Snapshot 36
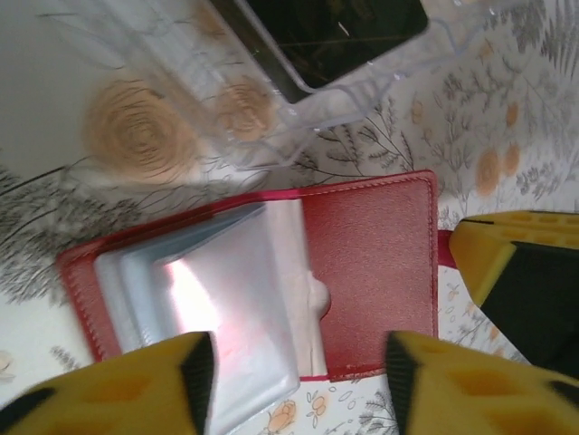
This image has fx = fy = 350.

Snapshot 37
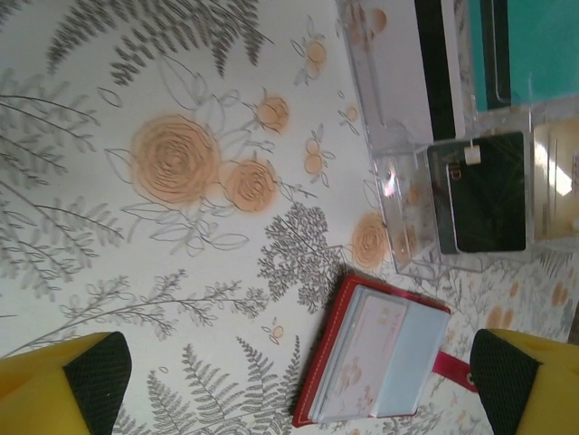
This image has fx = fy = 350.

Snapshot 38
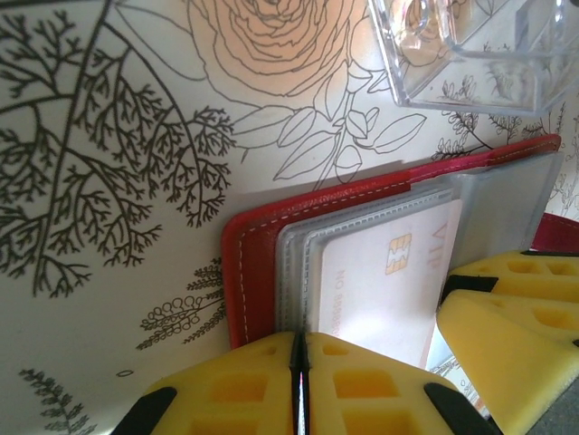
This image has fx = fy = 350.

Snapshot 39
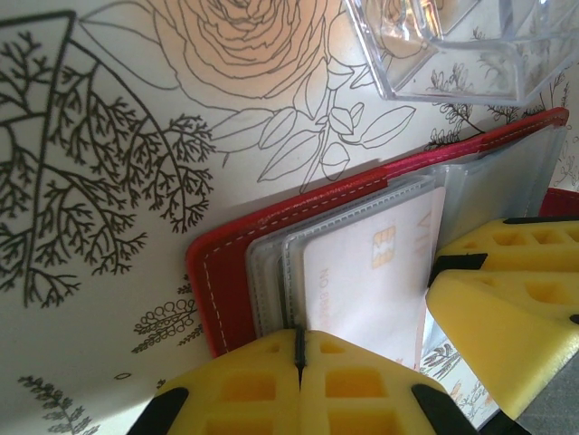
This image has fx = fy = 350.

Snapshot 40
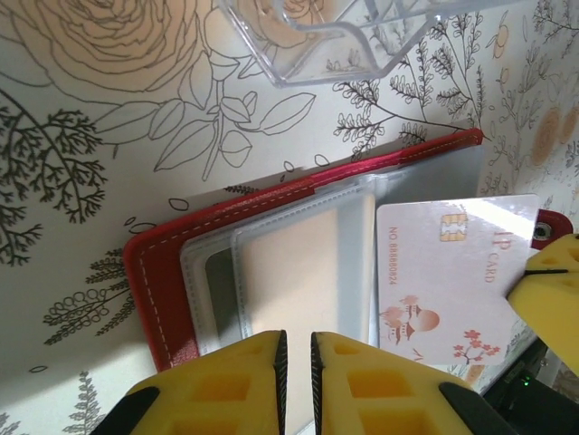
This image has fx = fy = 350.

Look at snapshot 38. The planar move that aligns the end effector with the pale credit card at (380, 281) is 2 centimetres to the right and 1 centimetre up.
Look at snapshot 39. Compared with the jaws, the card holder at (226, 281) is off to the left.
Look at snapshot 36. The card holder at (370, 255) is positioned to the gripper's right.
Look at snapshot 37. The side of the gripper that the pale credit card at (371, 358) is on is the right.
